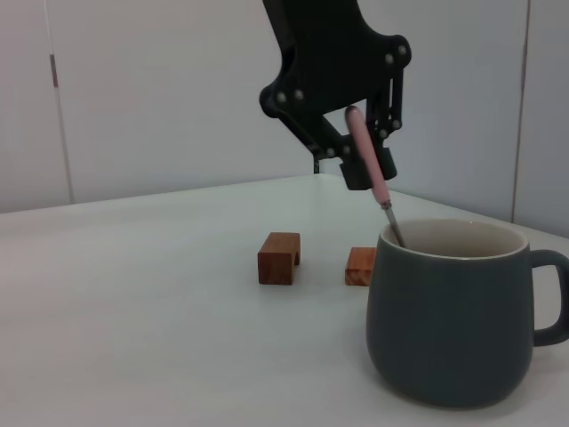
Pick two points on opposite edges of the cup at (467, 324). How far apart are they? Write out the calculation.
True span ≈ 10.8 cm
Edge pixels: (459, 407), (478, 222)
Span in the image = sqrt((478 - 459)^2 + (407 - 222)^2) = 186 px
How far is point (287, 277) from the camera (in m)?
0.458
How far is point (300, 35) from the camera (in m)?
0.289
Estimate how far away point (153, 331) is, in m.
0.383
